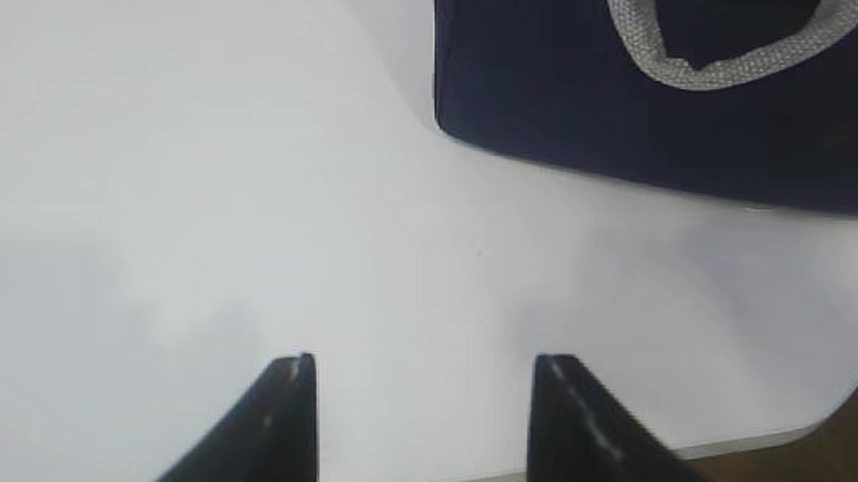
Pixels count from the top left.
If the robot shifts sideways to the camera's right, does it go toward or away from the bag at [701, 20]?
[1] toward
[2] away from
[1]

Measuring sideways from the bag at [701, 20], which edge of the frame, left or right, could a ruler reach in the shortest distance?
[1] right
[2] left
[1]

